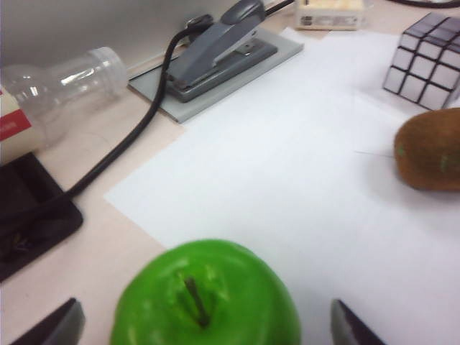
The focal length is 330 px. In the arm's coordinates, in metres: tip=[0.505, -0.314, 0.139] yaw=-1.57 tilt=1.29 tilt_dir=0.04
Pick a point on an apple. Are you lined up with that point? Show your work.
Apple: pixel (206, 292)
Where the gripper would land if it went straight down: (218, 341)
Offset right in the image ≈ -0.006 m
Offset up in the image ≈ 0.018 m
Image right, in the arm's axes = (cos(yaw), sin(yaw)) = (cos(-1.57), sin(-1.57)) = (0.001, -1.000)
Image up, in the arm's axes = (-sin(yaw), cos(yaw)) = (1.000, 0.001)
Move = offset right × image right + offset up × image up = -0.006 × (0.001, -1.000) + 0.018 × (1.000, 0.001) = (0.018, 0.006) m
Goal = tip + move = (0.505, -0.314) + (0.018, 0.006) = (0.523, -0.308) m
Distance to move = √(0.018² + 0.006²) = 0.019 m
Lined up (within 0.02 m)? 0.019 < 0.02, so yes
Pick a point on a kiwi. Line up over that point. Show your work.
Kiwi: pixel (427, 140)
Where the gripper would land if it went straight down: (218, 341)
Offset right in the image ≈ 0.126 m
Offset up in the image ≈ 0.129 m
Image right, in the arm's axes = (cos(yaw), sin(yaw)) = (cos(-1.57), sin(-1.57)) = (0.001, -1.000)
Image up, in the arm's axes = (-sin(yaw), cos(yaw)) = (1.000, 0.001)
Move = offset right × image right + offset up × image up = 0.126 × (0.001, -1.000) + 0.129 × (1.000, 0.001) = (0.129, -0.126) m
Goal = tip + move = (0.505, -0.314) + (0.129, -0.126) = (0.634, -0.440) m
Distance to move = √(0.129² + (-0.126)²) = 0.180 m
Lined up to begin with (within 0.02 m)? 0.180 ≥ 0.02, so no
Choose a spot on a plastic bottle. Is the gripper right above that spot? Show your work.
Plastic bottle: pixel (44, 93)
Where the gripper would land if it went straight down: (218, 341)
Offset right in the image ≈ -0.151 m
Offset up in the image ≈ 0.186 m
Image right, in the arm's axes = (cos(yaw), sin(yaw)) = (cos(-1.57), sin(-1.57)) = (0.001, -1.000)
Image up, in the arm's axes = (-sin(yaw), cos(yaw)) = (1.000, 0.001)
Move = offset right × image right + offset up × image up = -0.151 × (0.001, -1.000) + 0.186 × (1.000, 0.001) = (0.186, 0.151) m
Goal = tip + move = (0.505, -0.314) + (0.186, 0.151) = (0.691, -0.163) m
Distance to move = √(0.186² + 0.151²) = 0.240 m
Lined up (within 0.02 m)? 0.240 ≥ 0.02, so no
